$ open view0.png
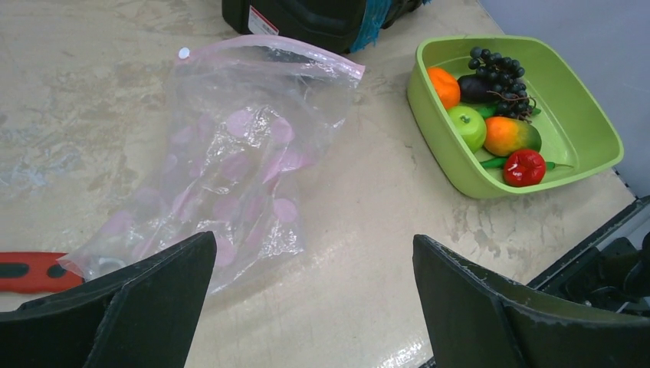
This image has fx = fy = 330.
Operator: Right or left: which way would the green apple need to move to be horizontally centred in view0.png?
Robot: Left
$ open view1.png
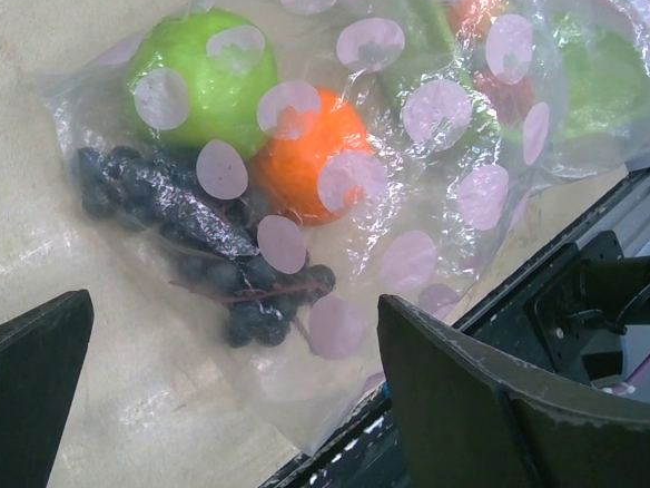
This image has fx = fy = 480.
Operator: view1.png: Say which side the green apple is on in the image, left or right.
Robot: Left
